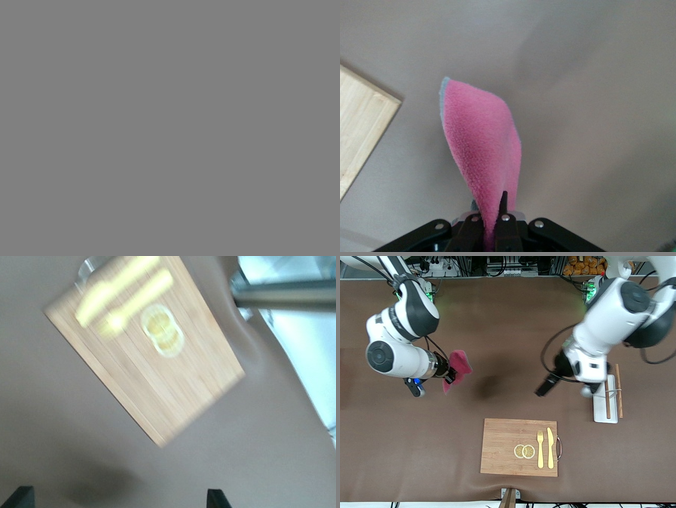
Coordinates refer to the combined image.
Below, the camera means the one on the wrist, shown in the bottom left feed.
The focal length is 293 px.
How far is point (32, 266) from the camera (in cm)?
44.8
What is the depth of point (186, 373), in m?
0.572
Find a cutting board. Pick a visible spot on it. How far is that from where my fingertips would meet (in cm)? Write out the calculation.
Where the fingertips would meet: pixel (121, 504), depth ≈ 16.4 cm
Cutting board: pixel (145, 338), depth ≈ 52.1 cm
Ahead = object depth − fingertip depth = 52.1 − 16.4 = 35.7 cm
Right of the fingertips ≈ 2.0 cm
Down from the fingertips ≈ -16.1 cm
Total distance = √(ahead² + right² + down²) = √(35.7² + 2.0² + (-16.1)²) = 39.2 cm
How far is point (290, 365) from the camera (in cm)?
66.3
